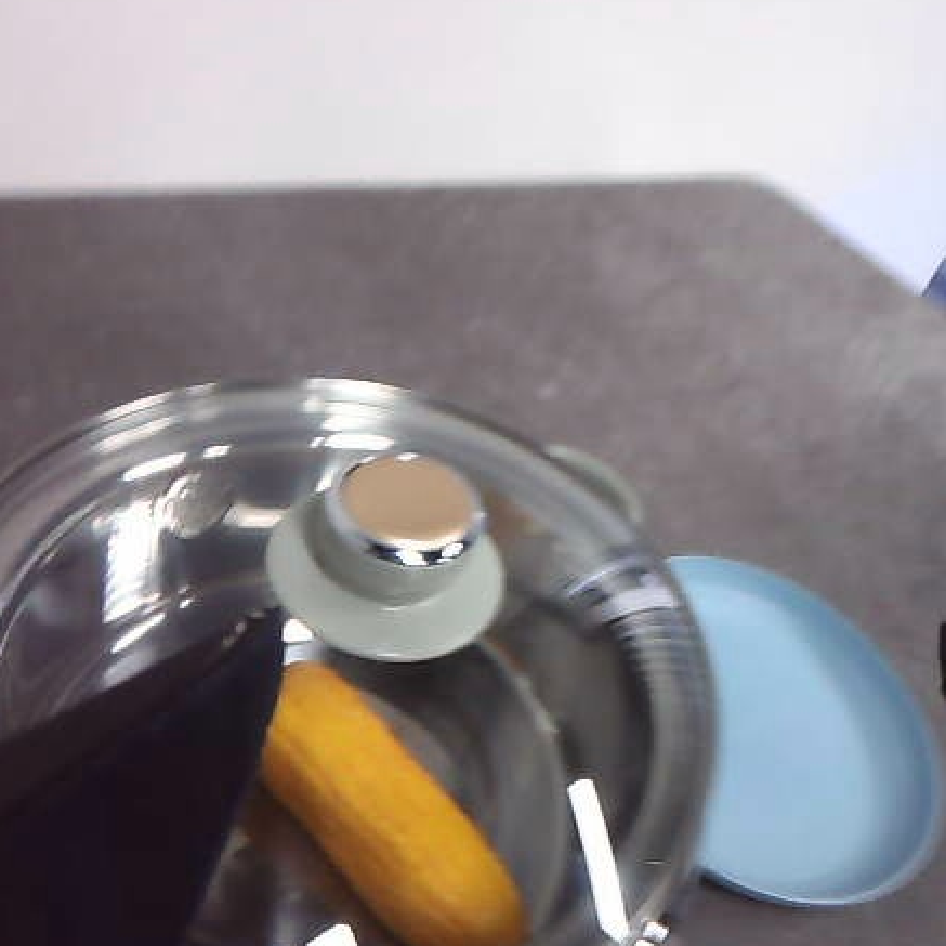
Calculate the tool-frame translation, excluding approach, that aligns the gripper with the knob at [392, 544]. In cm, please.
left 6.3 centimeters; down 5.4 centimeters
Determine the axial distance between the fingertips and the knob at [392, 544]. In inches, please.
5.3 inches
